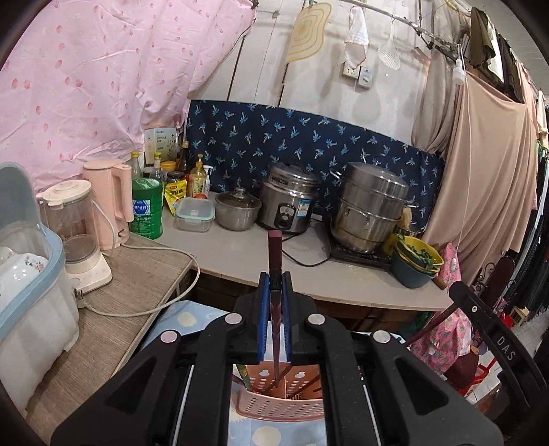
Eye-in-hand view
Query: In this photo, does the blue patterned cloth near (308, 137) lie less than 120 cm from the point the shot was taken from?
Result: Yes.
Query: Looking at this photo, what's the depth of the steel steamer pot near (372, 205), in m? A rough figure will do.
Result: 0.70 m.
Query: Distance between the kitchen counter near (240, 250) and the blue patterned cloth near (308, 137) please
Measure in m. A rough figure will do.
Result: 0.64 m.
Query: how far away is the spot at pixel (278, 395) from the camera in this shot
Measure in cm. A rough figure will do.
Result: 25 cm.
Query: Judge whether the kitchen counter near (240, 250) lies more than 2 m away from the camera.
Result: No.
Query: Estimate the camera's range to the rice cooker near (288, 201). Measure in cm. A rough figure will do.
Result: 81 cm.
